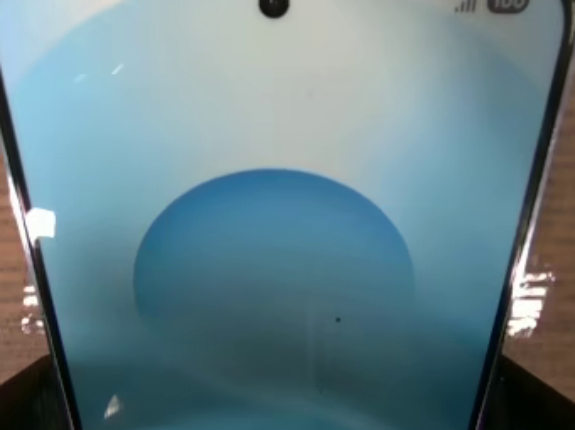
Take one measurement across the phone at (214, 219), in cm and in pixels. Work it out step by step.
True size ≈ 7.3 cm
Endpoints: (17, 219), (532, 219)
Apparent size = 532 - 17 = 515 px
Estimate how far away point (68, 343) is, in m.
0.085
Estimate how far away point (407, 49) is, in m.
0.067
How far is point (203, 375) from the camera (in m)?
0.088
